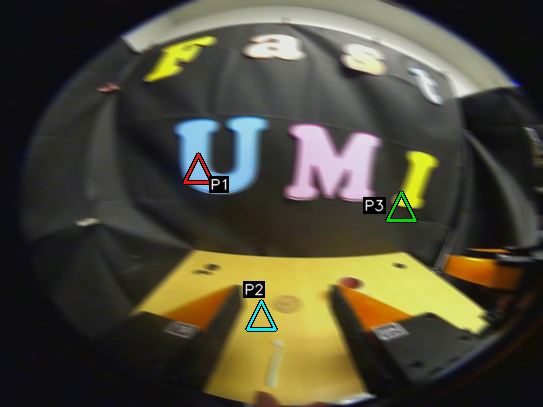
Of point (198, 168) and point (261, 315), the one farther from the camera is point (198, 168).
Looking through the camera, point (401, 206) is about 651 mm away.
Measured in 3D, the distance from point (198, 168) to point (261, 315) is 583 mm.
